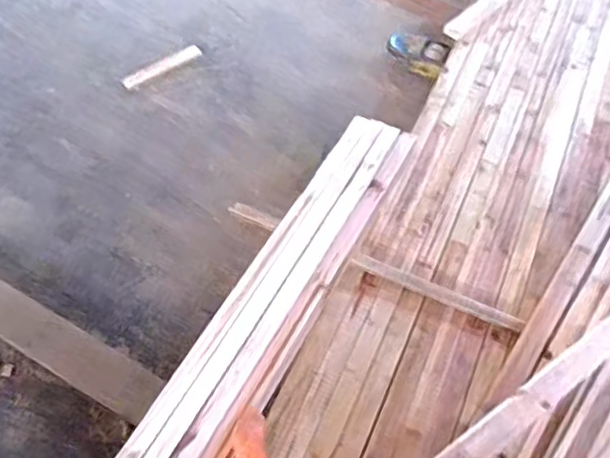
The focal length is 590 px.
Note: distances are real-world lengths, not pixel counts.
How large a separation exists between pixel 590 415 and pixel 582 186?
0.526m

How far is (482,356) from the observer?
1037mm

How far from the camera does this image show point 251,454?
47.9cm

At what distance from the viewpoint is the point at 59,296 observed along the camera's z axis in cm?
151.4

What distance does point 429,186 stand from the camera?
4.122 ft

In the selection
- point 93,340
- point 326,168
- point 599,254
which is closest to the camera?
point 326,168

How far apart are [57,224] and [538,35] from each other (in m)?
1.391

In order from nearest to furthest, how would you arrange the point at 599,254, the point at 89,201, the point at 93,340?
the point at 599,254 < the point at 93,340 < the point at 89,201

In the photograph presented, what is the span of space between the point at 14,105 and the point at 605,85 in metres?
1.708

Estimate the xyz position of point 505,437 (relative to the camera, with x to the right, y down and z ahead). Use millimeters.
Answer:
(263, 274, 779)

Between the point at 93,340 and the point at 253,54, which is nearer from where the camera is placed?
the point at 93,340

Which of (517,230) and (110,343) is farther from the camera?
(110,343)

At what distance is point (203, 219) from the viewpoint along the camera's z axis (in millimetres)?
1608

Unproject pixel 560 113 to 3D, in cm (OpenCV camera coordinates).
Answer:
(58.8, -26.7, 136.9)

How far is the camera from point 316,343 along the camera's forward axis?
41.38 inches

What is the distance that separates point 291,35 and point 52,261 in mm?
1102

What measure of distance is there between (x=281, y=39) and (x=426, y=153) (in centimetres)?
97.3

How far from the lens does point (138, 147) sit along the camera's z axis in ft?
5.986

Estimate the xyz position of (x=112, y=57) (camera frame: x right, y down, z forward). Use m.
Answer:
(-0.659, -0.589, 2.034)

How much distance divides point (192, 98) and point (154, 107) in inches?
4.82

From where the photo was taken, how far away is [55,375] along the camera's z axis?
1402 mm

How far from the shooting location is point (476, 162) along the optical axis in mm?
1294

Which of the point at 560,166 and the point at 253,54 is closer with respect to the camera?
the point at 560,166
